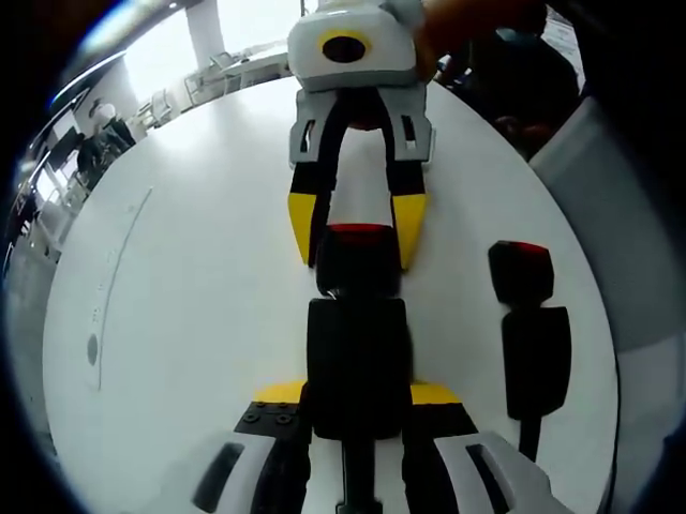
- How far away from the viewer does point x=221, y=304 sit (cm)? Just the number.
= 14.9
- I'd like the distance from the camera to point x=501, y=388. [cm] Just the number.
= 11.7
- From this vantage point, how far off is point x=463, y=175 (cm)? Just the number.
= 20.7
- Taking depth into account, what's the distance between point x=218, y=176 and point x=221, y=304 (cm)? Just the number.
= 17.2
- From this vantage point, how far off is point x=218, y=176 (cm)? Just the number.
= 22.1
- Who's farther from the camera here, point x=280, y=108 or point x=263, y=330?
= point x=280, y=108
